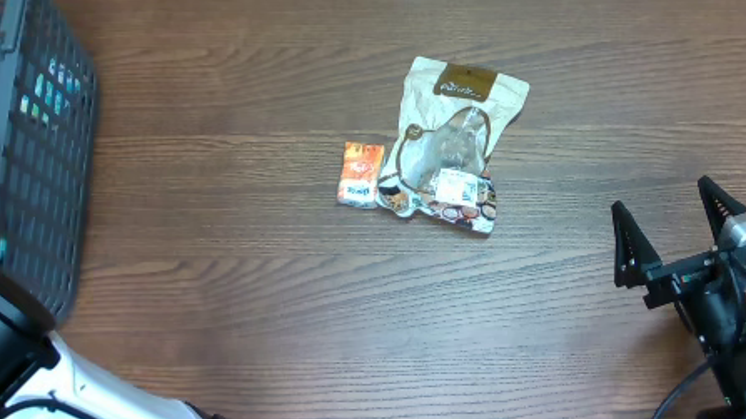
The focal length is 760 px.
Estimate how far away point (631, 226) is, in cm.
70.8
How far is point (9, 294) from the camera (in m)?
0.50
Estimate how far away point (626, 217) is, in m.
0.71
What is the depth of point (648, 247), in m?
0.69
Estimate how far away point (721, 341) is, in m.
0.67
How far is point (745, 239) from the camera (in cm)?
72.1
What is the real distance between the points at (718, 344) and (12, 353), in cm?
56.2
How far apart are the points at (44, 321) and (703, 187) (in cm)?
58.9
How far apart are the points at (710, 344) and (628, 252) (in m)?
0.11
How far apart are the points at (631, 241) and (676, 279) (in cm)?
5.2
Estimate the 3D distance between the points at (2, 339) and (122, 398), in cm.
13.5
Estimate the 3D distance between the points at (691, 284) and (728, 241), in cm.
9.8
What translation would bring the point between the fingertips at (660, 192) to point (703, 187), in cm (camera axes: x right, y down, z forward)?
4.7, -0.4, 1.2
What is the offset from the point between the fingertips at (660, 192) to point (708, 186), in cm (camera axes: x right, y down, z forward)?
4.9, -0.6, 0.3
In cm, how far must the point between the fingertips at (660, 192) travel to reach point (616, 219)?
5.3
